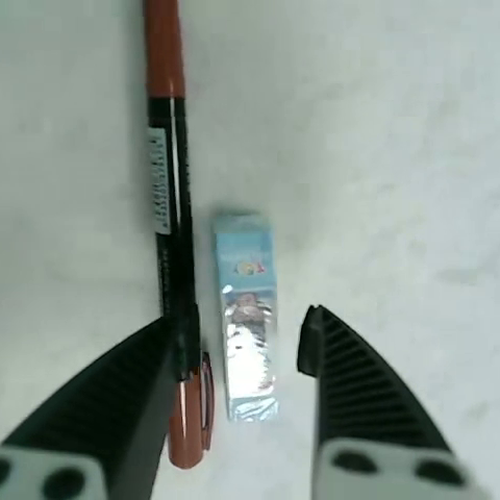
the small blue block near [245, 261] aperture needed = 1.7 centimeters
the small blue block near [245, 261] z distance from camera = 14.1 centimeters
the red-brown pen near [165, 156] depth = 13.1 centimeters
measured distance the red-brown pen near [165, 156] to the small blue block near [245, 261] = 3.9 centimeters
